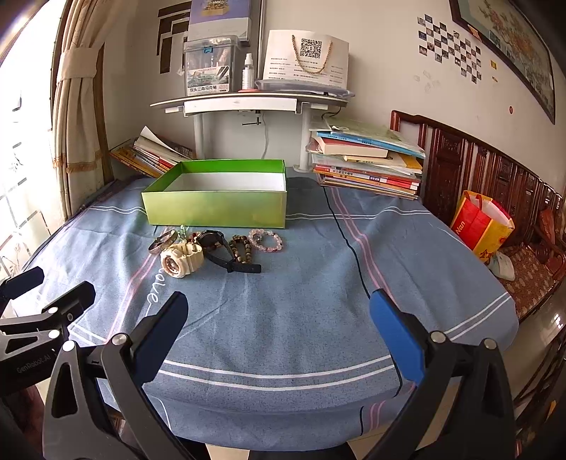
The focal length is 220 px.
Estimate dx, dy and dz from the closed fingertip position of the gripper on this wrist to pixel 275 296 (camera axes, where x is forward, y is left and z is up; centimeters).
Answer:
(13.5, 0.6, -4.7)

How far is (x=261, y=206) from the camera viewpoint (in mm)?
368

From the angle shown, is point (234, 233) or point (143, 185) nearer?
point (234, 233)

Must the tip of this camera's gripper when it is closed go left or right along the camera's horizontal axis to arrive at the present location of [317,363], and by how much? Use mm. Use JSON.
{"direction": "right", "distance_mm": 37}

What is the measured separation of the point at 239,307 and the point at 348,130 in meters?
0.446

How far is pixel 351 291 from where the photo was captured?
27.2cm

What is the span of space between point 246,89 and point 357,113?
0.389 meters

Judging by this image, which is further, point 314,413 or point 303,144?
point 303,144

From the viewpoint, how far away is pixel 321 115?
60.1 cm

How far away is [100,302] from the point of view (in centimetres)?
21.7

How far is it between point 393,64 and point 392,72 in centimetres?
3.7

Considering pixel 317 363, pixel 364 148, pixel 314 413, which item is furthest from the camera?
pixel 364 148

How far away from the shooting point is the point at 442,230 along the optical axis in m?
0.411

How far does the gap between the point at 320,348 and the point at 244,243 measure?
0.200 meters

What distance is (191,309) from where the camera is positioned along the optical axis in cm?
23.8

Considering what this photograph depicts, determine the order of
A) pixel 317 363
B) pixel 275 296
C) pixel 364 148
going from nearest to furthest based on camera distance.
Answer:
1. pixel 317 363
2. pixel 275 296
3. pixel 364 148

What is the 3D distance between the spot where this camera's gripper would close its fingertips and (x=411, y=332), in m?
0.080

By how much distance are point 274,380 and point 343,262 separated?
0.657 feet

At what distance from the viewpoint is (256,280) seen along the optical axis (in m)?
0.289

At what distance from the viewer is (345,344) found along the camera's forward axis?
0.677ft

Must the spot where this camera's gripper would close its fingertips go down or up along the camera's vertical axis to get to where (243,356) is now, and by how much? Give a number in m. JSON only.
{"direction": "down", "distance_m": 0.092}

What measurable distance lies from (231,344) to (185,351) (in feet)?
0.168

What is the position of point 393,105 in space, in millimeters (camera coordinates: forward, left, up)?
(621, -413, 452)

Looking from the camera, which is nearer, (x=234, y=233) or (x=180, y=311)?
(x=180, y=311)

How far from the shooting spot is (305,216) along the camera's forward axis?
435 mm

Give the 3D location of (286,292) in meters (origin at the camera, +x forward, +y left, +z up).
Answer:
(0.272, -0.009, -0.080)

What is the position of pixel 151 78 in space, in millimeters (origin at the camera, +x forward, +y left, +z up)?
(538, 464, 547)
